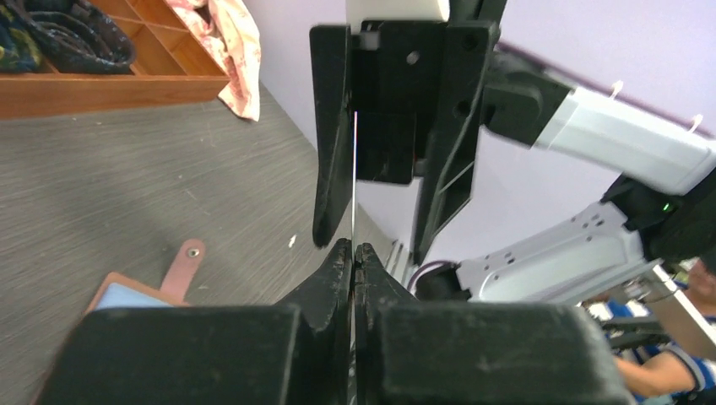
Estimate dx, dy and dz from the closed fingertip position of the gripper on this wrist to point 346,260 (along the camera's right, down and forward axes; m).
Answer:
(-0.001, 0.000, -0.032)

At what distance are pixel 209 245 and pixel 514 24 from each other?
23.45 inches

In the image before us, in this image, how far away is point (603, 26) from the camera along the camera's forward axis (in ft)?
1.926

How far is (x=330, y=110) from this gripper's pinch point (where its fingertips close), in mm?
86

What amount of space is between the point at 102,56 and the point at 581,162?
73.4 centimetres

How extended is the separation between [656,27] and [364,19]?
0.618 metres

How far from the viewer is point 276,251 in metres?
0.465

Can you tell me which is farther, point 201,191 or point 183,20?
point 183,20

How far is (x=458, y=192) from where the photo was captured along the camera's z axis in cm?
22.5

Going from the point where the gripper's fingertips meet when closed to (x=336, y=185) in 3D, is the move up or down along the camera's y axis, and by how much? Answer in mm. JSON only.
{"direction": "up", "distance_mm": 28}

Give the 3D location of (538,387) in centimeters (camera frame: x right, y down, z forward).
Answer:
(1.5, 1.5, 3.0)

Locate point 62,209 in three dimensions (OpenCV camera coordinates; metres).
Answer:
(-0.234, 0.004, 0.287)

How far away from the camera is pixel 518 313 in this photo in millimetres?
34

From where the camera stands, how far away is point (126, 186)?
0.345 meters

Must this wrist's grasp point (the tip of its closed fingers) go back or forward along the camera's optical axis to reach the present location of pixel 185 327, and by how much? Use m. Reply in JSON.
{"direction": "back", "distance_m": 0.116}

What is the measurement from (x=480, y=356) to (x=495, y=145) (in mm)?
723

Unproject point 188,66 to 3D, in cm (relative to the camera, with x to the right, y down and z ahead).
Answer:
(-24.3, -20.0, 52.1)

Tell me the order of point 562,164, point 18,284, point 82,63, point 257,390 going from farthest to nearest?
point 562,164 > point 82,63 > point 18,284 > point 257,390

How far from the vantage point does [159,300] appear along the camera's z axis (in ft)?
0.972

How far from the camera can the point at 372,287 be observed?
93 mm

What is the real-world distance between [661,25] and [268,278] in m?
0.704

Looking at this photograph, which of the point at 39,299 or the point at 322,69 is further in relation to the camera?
the point at 39,299

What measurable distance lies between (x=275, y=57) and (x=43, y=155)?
51.5 centimetres

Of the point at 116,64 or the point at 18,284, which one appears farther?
the point at 116,64

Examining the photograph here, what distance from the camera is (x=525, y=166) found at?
0.696 m

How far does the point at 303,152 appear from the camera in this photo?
70.3 cm

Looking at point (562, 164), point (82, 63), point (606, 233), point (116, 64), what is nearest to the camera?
point (82, 63)
